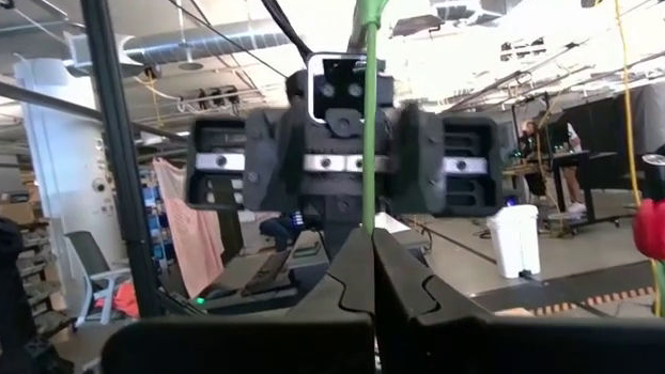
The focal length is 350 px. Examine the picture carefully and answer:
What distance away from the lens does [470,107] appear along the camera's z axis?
16.815 feet

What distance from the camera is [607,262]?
3.136 m

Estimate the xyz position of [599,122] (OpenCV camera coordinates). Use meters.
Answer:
(3.200, -0.776, 4.050)

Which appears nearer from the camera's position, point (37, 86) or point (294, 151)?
point (294, 151)

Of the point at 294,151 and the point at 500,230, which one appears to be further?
the point at 500,230

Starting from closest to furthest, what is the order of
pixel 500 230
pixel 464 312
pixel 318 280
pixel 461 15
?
pixel 464 312 → pixel 318 280 → pixel 500 230 → pixel 461 15

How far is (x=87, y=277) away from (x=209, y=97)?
3.250m

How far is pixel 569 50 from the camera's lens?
4683mm

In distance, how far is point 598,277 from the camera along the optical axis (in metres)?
2.893

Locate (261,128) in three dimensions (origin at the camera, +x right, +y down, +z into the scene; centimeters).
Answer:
(-3.8, -3.2, 18.7)

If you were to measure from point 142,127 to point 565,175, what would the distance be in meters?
5.763

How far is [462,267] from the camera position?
12.016 ft

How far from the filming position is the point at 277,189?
182 millimetres

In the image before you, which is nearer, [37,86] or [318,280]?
[318,280]

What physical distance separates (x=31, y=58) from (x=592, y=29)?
21.889ft

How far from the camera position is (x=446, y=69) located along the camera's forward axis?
191.83 inches

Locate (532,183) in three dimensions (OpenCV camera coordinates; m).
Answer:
(2.750, -0.051, 4.665)

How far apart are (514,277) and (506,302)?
571 mm

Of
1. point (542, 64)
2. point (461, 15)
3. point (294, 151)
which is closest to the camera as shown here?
point (294, 151)

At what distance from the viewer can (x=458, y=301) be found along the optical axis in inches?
2.43

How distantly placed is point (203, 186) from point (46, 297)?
4395 millimetres

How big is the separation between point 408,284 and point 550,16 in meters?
5.558

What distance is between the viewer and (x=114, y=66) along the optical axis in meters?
0.639
